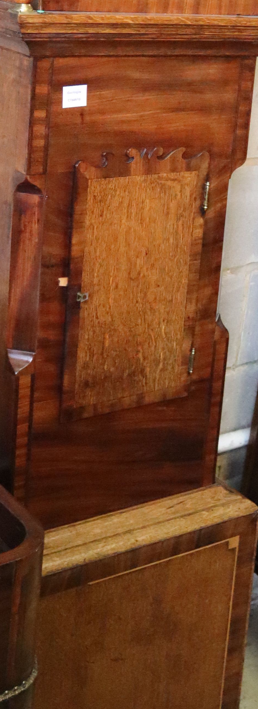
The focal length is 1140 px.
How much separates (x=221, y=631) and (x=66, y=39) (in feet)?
2.94

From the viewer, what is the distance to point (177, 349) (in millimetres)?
1551

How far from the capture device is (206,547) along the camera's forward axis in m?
1.60

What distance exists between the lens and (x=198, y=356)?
1.59 meters

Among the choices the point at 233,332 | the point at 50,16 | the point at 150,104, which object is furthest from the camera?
the point at 233,332

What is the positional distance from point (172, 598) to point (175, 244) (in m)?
0.48

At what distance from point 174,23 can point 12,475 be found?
59 cm

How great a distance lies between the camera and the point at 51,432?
1.47 m

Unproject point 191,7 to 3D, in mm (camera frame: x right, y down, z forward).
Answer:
(75, -414, 1322)

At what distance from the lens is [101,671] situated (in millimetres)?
1554

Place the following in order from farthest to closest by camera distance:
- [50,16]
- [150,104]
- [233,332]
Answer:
[233,332] → [150,104] → [50,16]

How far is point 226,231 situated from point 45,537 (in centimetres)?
66

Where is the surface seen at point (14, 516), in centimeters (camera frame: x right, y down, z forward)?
(-11, 15, 110)

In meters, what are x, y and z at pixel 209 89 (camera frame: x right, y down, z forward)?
(0.10, -0.34, 1.43)

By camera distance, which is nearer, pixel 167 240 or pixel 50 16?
pixel 50 16

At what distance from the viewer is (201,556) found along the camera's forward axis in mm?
1599

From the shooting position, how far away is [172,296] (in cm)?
151

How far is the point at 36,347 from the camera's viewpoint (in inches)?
55.0

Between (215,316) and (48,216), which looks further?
(215,316)

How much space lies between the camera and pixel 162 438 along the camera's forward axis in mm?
1617

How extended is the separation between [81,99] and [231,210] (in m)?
0.61

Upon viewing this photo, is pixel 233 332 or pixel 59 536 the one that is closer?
pixel 59 536

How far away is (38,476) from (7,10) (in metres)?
0.61
